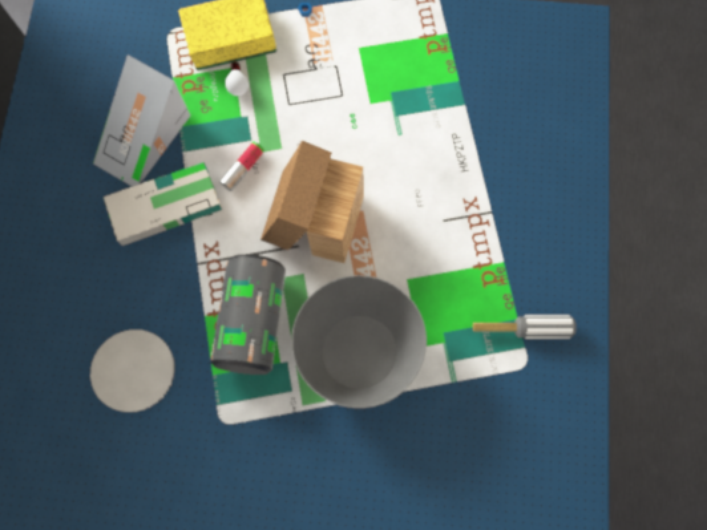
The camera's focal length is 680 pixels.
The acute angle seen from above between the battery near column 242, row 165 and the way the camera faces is 39°.
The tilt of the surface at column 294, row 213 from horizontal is 20°.
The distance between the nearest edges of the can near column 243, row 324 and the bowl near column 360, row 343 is 2.7 cm.
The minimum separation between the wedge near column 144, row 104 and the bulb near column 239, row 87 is 5.4 cm.
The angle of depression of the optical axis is 72°.
